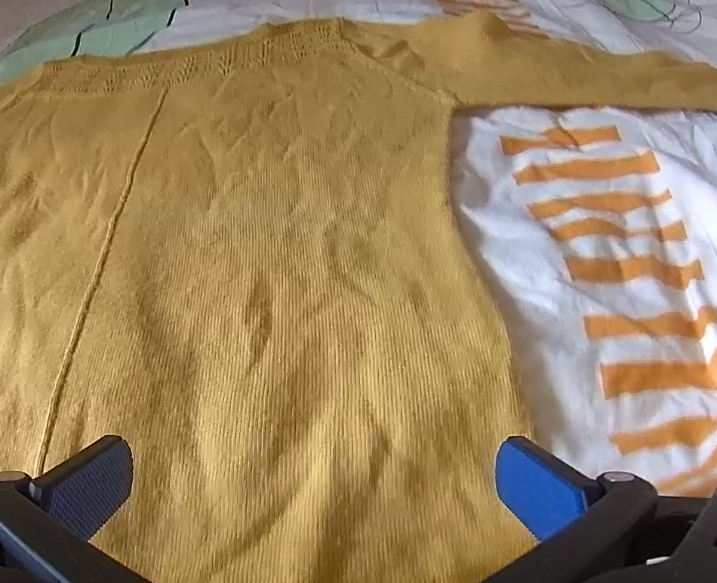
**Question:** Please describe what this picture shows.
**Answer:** A mustard-yellow knitted sweater lies spread out on white fabric patterned with orange stripes and some green areas, with two blue-padded gripper fingers visible at the lower edges.

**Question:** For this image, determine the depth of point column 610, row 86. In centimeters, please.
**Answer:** 38.7 cm

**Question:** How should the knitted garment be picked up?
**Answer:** Gently, without stretching the knit.

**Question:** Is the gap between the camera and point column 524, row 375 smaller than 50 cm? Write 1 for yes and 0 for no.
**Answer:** 1

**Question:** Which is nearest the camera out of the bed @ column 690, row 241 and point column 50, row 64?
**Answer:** The bed @ column 690, row 241

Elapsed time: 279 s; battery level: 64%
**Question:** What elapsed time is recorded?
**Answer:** The recorded elapsed time is 279 seconds.

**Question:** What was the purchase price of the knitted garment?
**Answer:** The price of the garment cannot be determined from the photo.

